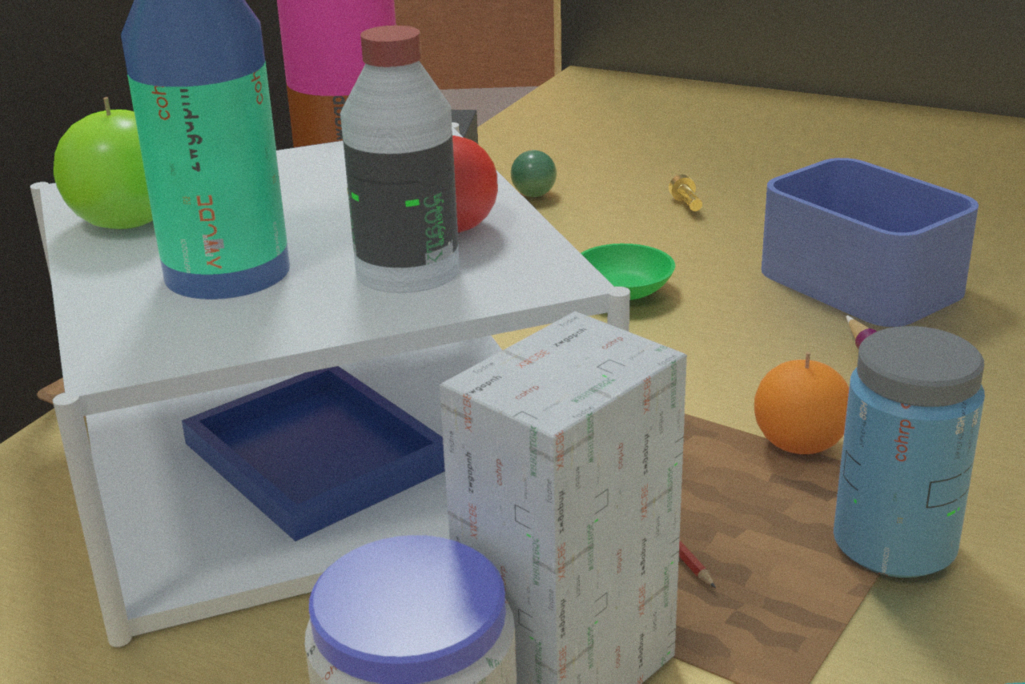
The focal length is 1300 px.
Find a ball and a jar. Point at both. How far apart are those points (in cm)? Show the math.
Ball: at (533, 173), depth ≈ 116.7 cm
Jar: at (411, 617), depth ≈ 52.9 cm
Difference across the image ≈ 27.1 cm
Depth difference = 116.7 − 52.9 = 63.8 cm
Total distance = √(difference across the image² + depth difference²) = √(27.1² + 63.8²) = 69.3 cm
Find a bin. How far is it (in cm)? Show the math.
Position in the image: (865, 253)
Edges: (765, 208), (967, 275)
Size in pixels = √((967 − 765)² + (275 − 208)²) = 213 px
Real size ≈ 15.8 cm
Depth = focal length × real size ÷ size in pixels = 1300 × 15.8 ÷ 213 = 96.4 cm
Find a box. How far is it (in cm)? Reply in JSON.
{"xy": [574, 495], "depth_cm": 53.8}
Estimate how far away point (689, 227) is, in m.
1.123
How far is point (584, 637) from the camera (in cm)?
58.1
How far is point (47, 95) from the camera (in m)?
1.182
